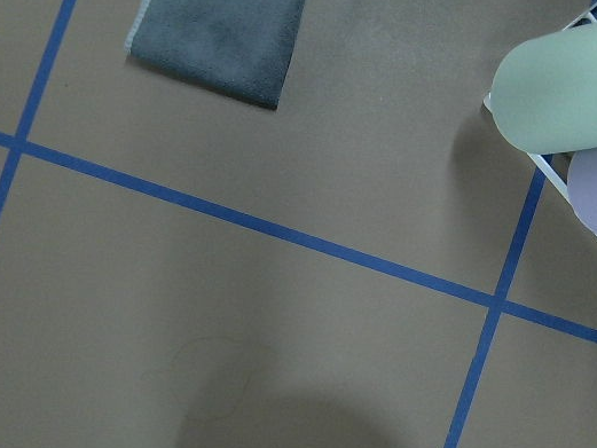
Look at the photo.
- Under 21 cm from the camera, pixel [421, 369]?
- No
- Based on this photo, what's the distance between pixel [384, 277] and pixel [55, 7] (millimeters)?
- 337 mm
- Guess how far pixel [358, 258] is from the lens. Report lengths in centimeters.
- 41.5 cm
